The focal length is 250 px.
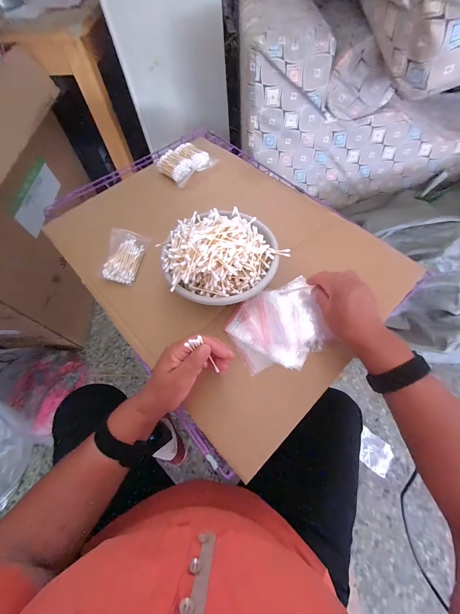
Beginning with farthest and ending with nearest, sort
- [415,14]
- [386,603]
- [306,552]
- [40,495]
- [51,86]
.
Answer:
[51,86] → [386,603] → [415,14] → [306,552] → [40,495]

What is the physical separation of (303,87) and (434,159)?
48.2 centimetres

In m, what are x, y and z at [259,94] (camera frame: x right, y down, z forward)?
(0.071, -0.511, 0.597)

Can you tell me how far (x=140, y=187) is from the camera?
690mm

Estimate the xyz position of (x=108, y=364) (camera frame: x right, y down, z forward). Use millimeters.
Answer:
(-491, 231, 1001)

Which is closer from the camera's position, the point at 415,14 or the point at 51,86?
the point at 415,14

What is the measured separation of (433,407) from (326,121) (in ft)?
2.296

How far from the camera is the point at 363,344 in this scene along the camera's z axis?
322mm

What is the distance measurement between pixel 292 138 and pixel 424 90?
290 millimetres

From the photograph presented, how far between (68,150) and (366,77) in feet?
3.574

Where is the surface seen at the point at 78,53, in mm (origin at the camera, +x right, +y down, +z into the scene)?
(-505, -845, 829)

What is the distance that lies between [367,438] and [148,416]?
2.735ft

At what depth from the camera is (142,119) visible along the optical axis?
885mm

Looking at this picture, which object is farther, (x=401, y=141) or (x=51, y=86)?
(x=51, y=86)

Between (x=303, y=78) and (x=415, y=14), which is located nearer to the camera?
(x=415, y=14)

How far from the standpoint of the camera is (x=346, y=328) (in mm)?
336

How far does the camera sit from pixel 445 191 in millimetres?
774

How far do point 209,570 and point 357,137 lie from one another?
0.925 meters

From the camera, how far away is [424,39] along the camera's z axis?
43.5cm

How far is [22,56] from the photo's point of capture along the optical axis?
0.759 meters

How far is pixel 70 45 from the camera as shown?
2.644 feet

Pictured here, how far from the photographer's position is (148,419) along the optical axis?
1.040 feet

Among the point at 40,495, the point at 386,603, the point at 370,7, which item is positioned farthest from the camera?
the point at 386,603
